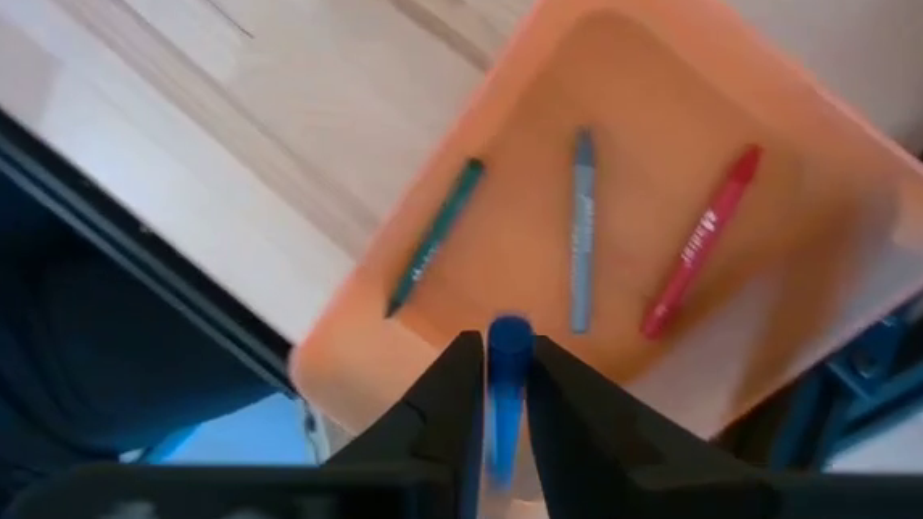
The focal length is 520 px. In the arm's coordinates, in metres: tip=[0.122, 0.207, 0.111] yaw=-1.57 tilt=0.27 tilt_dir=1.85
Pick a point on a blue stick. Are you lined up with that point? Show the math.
Blue stick: pixel (508, 397)
Where the gripper would land: (558, 188)
Offset right in the picture ~ 0.003 m
Offset up in the picture ~ -0.004 m
Picture right, in the arm's axes = (cos(yaw), sin(yaw)) = (cos(-1.57), sin(-1.57)) = (0.001, -1.000)
Picture up, in the arm's axes = (-sin(yaw), cos(yaw)) = (1.000, 0.001)
Move = offset right * picture right + offset up * picture up = 0.003 * (0.001, -1.000) + (-0.004) * (1.000, 0.001) = (-0.004, -0.003) m
New position = tip + move = (0.122, 0.207) + (-0.004, -0.003) = (0.118, 0.204) m
Distance to move = sqrt((-0.004)**2 + (-0.003)**2) = 0.005 m
Lined up (within 0.02 m)? 0.005 < 0.02, so yes
